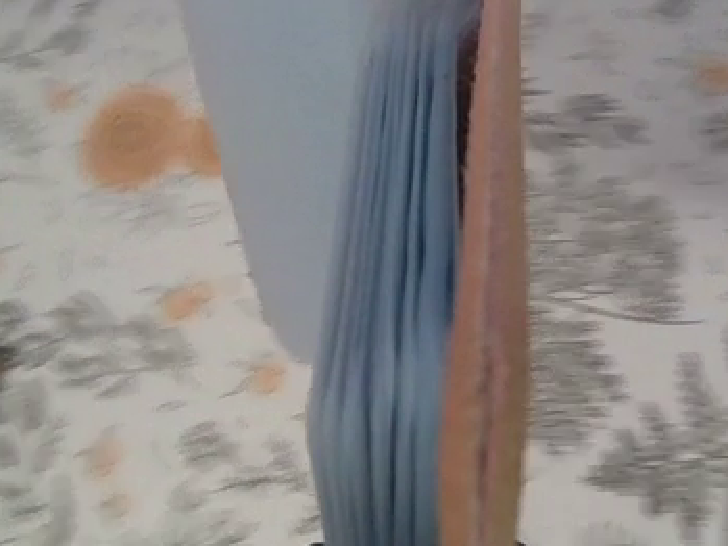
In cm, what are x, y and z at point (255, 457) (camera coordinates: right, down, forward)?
(-3.8, 6.6, 32.1)

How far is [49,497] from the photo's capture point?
33.8 cm

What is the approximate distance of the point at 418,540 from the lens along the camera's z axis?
0.067 meters

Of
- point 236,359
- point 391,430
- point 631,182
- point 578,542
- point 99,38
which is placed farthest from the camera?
point 99,38

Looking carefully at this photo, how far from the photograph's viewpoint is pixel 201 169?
14.26 inches

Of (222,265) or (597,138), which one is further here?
(222,265)

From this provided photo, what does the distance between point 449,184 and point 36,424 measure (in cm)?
31.1

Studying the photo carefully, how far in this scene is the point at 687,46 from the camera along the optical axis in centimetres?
32.3

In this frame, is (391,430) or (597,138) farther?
(597,138)

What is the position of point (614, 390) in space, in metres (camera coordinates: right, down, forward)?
(0.084, 0.039, 0.295)

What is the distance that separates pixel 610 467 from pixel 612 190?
0.318 ft

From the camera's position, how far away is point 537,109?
0.331 m

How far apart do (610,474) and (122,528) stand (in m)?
0.174

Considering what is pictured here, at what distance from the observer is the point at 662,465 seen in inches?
11.18

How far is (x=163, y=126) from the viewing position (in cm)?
37.3

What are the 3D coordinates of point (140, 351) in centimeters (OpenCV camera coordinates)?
(-8.4, 3.0, 34.5)

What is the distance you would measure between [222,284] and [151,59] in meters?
0.110

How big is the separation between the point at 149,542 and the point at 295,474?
0.193ft

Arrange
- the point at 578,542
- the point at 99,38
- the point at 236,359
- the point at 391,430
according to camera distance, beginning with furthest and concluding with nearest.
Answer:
the point at 99,38
the point at 236,359
the point at 578,542
the point at 391,430

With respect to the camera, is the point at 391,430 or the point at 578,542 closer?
the point at 391,430

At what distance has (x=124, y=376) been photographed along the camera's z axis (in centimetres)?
34.5

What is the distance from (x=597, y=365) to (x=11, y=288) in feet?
0.766

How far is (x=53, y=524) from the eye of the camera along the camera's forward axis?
334mm
